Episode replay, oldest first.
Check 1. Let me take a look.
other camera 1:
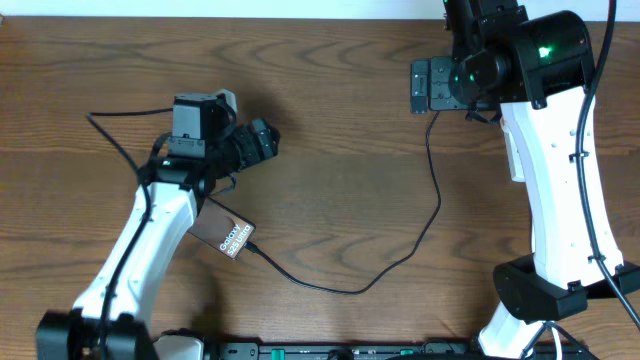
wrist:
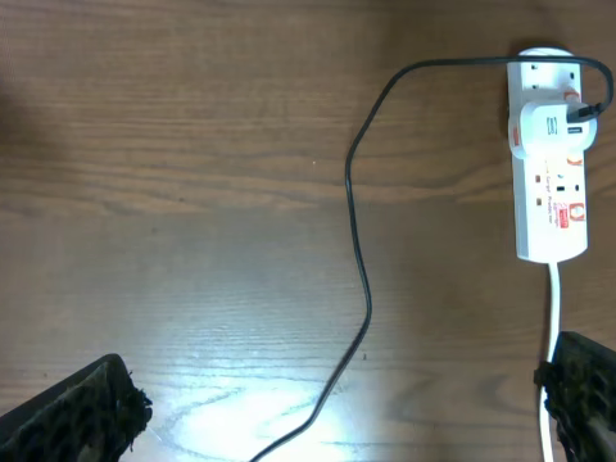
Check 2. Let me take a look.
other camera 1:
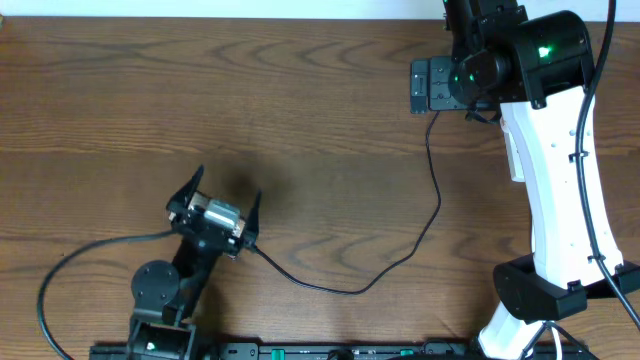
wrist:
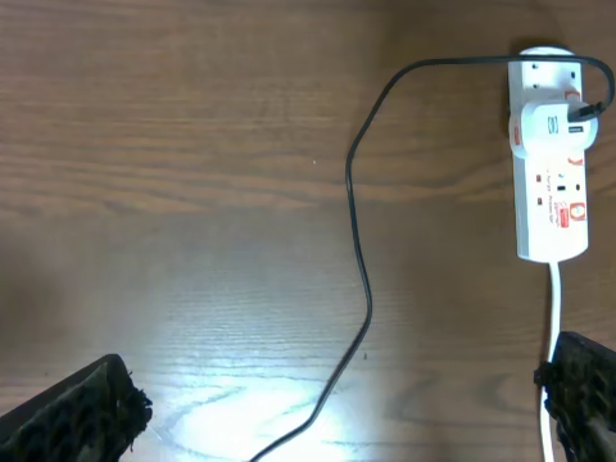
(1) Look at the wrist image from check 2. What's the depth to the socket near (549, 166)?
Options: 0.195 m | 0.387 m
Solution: 0.387 m
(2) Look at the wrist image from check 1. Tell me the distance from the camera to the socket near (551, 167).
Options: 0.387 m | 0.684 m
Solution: 0.387 m
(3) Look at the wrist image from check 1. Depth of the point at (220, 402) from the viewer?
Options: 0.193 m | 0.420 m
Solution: 0.420 m
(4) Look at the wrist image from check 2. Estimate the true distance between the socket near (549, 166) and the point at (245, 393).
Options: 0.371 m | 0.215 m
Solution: 0.371 m
